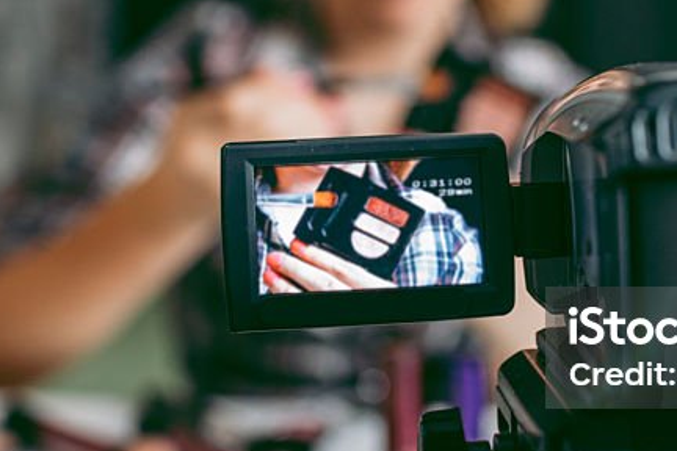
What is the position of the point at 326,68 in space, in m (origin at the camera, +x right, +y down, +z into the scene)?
(-0.02, -0.21, 1.61)

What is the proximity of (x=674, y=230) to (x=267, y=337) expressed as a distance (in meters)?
1.15

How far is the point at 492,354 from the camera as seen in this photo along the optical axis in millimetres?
1297

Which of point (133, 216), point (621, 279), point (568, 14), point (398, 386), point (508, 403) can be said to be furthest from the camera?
point (568, 14)

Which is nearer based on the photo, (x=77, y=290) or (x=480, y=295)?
(x=480, y=295)

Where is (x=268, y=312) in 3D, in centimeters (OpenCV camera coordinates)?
(-2, 3, 44)

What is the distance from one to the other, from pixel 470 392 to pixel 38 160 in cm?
158

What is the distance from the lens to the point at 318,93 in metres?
1.10

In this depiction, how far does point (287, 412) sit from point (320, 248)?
67cm

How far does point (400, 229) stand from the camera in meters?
0.44

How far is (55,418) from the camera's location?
3.33 feet

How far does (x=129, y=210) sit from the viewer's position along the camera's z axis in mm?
1195

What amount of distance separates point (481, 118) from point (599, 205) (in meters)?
0.71

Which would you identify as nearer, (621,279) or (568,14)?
(621,279)

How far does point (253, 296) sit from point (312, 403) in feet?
2.61

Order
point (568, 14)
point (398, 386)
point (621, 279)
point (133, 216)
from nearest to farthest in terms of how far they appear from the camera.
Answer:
point (621, 279), point (398, 386), point (133, 216), point (568, 14)

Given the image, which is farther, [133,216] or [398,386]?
[133,216]

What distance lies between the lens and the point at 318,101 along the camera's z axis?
104 cm

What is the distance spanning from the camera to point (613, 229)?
0.40 meters

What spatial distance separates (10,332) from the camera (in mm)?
1317

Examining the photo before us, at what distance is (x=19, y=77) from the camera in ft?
7.65

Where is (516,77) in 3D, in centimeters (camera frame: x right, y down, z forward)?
(23, -19, 156)

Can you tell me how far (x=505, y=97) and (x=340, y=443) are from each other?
398 millimetres
